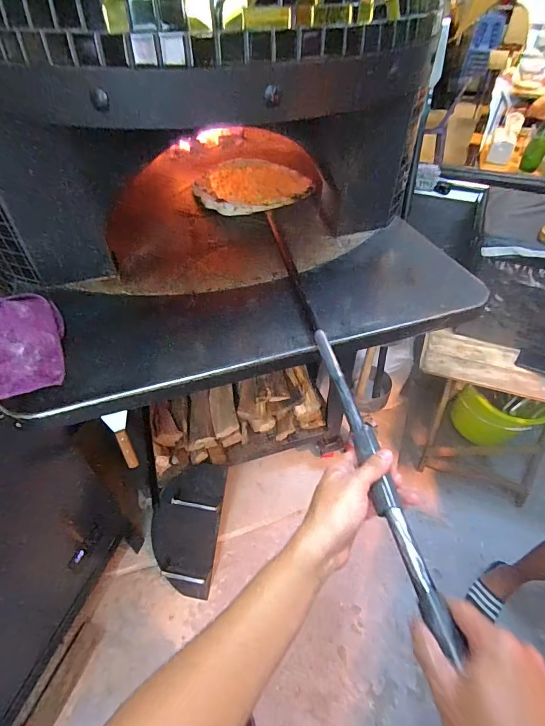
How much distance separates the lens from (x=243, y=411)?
1315 millimetres

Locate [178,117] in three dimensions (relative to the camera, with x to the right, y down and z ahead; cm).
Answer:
(-9.9, -25.9, 40.9)

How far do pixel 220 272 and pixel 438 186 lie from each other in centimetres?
110.1

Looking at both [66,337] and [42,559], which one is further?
[42,559]

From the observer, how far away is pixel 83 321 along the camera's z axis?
2.079 feet

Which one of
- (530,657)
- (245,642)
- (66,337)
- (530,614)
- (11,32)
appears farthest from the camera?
(530,614)

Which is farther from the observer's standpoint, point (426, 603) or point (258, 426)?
point (258, 426)

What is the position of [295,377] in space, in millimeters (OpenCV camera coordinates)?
(80, 49, 1339)

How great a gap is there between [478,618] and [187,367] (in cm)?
43.7

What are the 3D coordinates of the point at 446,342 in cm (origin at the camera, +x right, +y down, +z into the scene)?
(60.4, -7.3, 134.9)

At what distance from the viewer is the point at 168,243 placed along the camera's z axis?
0.818m

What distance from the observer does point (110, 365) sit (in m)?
0.566

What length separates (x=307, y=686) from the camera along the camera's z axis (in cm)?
118.7

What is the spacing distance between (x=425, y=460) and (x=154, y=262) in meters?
1.420

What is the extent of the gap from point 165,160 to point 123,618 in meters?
1.467

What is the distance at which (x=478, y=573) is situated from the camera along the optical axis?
138.8 centimetres

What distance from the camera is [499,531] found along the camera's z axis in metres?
1.499

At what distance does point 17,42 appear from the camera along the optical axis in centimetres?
39.5

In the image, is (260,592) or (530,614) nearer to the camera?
(260,592)

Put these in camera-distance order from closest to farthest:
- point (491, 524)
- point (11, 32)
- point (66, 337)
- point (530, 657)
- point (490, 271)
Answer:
point (530, 657)
point (11, 32)
point (66, 337)
point (490, 271)
point (491, 524)

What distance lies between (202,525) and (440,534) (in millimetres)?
889

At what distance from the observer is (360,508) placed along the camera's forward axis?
0.384m

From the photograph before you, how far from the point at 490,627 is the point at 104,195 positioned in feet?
2.446
